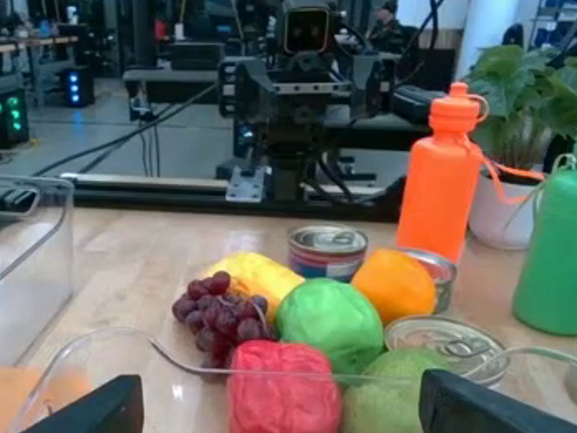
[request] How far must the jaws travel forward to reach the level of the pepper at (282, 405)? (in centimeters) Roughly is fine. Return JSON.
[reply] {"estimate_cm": 16}
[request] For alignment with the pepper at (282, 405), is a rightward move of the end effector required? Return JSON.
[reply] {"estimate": true}
